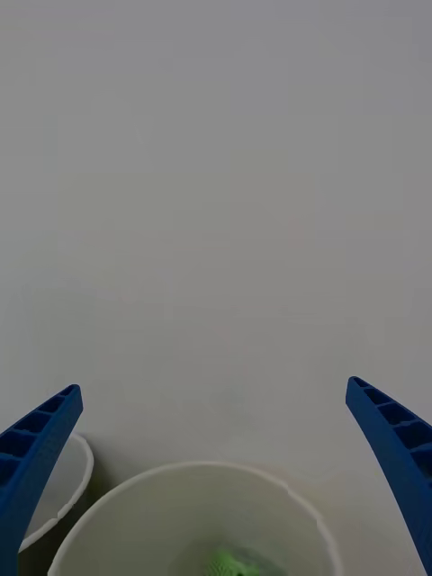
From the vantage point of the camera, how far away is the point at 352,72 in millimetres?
271

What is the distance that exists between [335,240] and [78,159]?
25.5cm

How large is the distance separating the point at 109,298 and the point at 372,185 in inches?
10.34

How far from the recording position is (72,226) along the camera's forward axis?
36.0cm

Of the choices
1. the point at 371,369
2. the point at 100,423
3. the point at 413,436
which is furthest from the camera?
the point at 100,423

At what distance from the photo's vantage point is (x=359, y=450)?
31.2cm

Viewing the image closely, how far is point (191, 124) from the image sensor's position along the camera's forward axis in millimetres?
312

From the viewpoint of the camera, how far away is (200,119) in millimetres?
309

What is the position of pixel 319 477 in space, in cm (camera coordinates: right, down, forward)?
(9.9, 17.8, 32.9)

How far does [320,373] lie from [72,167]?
308 mm

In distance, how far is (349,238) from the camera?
0.29 metres

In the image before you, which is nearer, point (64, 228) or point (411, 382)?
point (411, 382)

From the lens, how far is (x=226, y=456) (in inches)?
13.96

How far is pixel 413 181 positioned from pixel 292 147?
0.10 meters

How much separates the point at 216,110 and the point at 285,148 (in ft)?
0.23

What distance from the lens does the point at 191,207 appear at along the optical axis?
1.057ft

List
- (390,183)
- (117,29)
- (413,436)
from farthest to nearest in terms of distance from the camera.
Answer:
(117,29), (390,183), (413,436)

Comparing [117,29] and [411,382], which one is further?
[117,29]

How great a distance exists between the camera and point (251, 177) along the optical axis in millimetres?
305

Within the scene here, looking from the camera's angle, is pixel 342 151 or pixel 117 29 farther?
pixel 117 29

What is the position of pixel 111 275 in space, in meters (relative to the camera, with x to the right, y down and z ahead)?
(-0.104, -0.013, 0.356)

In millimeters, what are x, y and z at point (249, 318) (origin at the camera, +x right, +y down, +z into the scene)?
(32, 27, 322)

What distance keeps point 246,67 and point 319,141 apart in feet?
0.29
